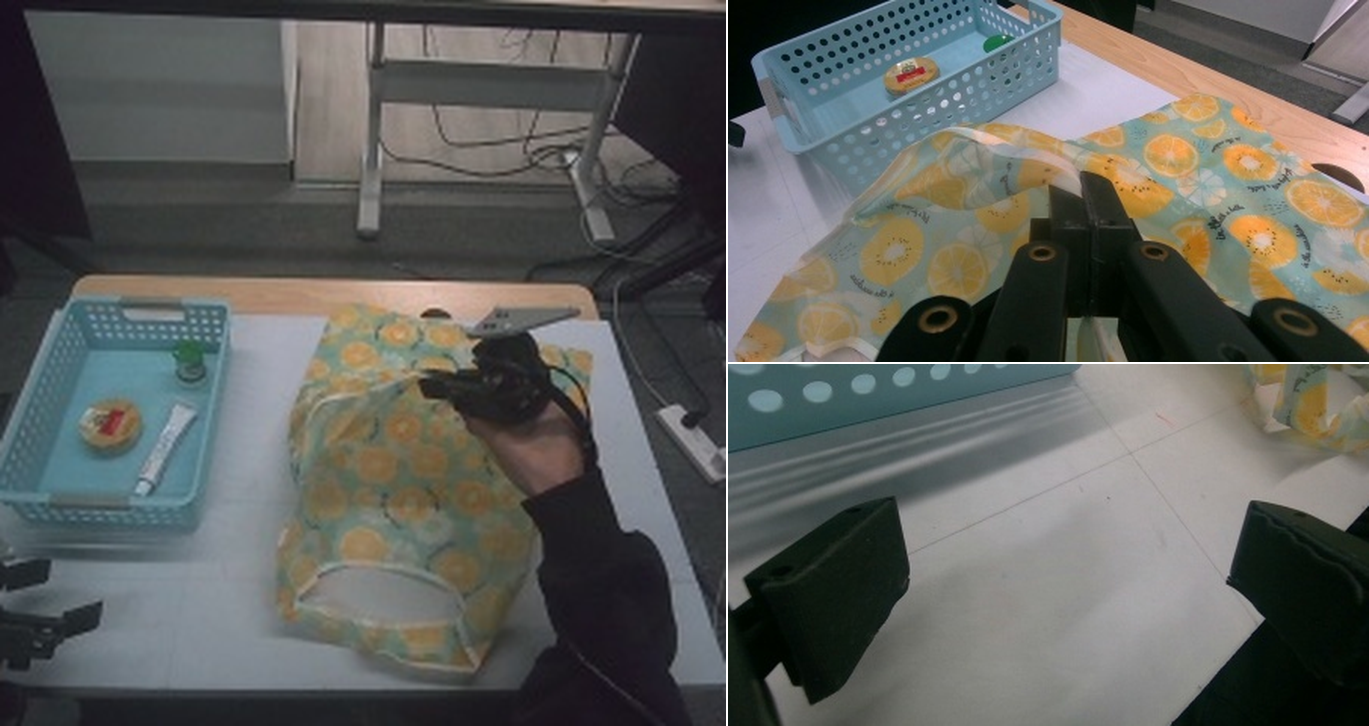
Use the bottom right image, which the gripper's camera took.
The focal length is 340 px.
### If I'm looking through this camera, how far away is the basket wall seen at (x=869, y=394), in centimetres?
12.7 centimetres

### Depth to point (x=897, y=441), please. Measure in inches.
5.7 inches

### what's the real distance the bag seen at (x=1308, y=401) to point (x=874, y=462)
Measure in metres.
0.249 metres

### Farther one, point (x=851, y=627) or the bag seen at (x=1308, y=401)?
The bag seen at (x=1308, y=401)

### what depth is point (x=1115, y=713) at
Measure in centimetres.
12.9 centimetres

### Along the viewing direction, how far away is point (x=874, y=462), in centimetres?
13.7 centimetres

